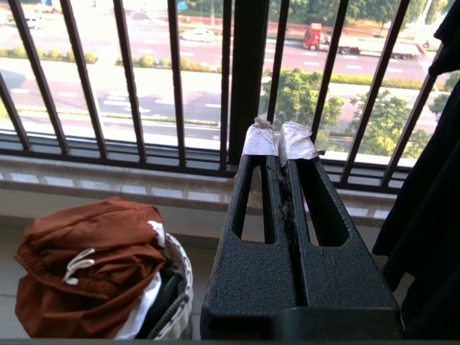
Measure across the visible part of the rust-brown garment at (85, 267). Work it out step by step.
Real size ≈ 27.1 cm
Opposite edges: (23, 267), (161, 267)
Size in the image = 161 - 23 = 138 px
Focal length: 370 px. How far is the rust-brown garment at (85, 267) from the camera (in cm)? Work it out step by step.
Depth = focal length * real size / size in the image = 370 * 27.1 / 138 = 72.7 cm
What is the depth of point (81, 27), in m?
0.880
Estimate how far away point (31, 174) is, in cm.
116.5
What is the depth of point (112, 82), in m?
0.997
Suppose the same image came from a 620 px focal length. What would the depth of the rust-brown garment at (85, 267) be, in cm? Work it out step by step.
Depth = focal length * real size / size in the image = 620 * 27.1 / 138 = 121.8 cm
